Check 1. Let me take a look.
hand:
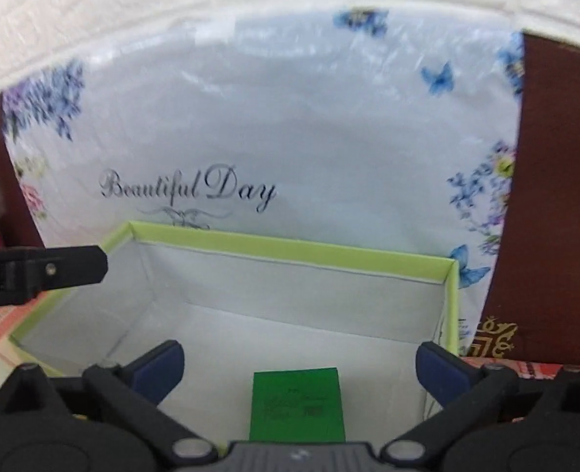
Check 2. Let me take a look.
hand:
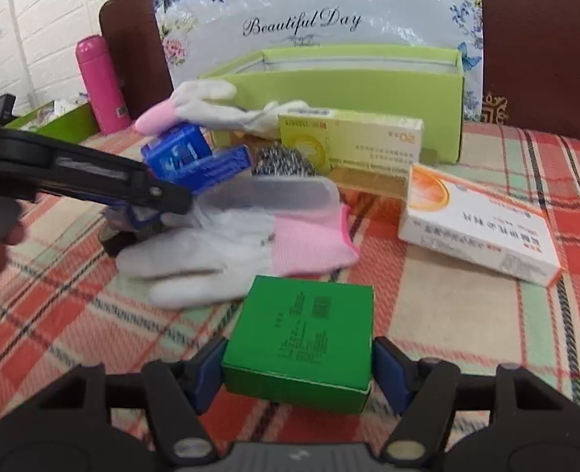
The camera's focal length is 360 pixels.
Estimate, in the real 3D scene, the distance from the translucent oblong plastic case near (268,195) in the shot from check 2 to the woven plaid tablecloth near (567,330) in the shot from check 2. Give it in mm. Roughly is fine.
~226 millimeters

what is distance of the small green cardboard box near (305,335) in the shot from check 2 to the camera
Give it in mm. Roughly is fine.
Depth: 124 millimeters.

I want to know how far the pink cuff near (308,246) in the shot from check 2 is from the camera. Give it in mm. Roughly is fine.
It's about 246 millimeters away.

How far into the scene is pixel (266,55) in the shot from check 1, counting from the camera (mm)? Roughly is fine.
The camera is 201 millimeters from pixel (266,55) in the shot from check 1.

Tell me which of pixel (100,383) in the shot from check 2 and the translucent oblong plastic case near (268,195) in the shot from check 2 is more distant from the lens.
My answer is the translucent oblong plastic case near (268,195) in the shot from check 2.

